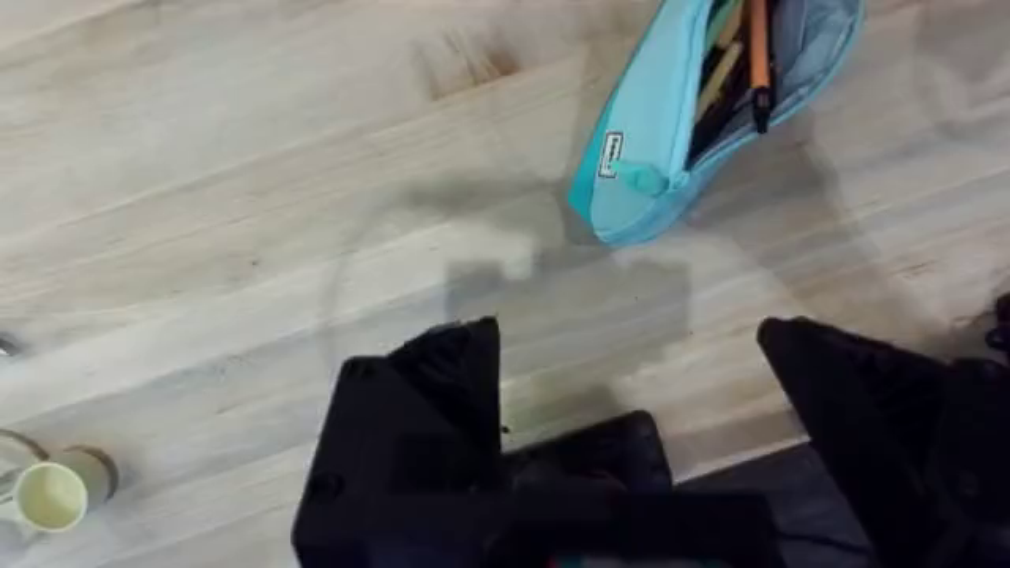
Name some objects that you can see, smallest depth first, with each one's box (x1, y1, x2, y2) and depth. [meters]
orange pen: [748, 0, 773, 134]; 0.388 m
light blue pencil case: [568, 0, 865, 246]; 0.391 m
yellow mug: [0, 448, 115, 533]; 0.452 m

